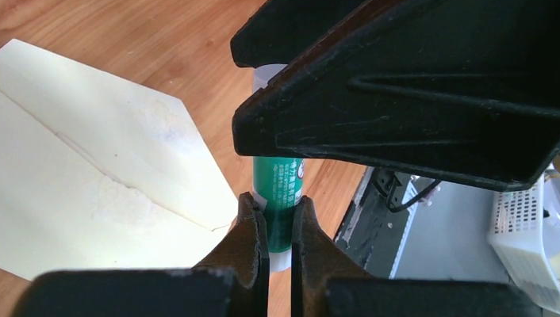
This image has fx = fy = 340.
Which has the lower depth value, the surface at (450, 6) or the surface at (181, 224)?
The surface at (450, 6).

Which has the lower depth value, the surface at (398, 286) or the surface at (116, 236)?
The surface at (398, 286).

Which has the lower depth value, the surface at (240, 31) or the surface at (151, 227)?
The surface at (240, 31).

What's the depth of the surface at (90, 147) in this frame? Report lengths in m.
0.262 meters.

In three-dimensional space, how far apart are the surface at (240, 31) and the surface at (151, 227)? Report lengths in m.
0.207 meters.

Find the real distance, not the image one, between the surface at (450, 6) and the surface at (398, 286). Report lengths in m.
0.065 meters.

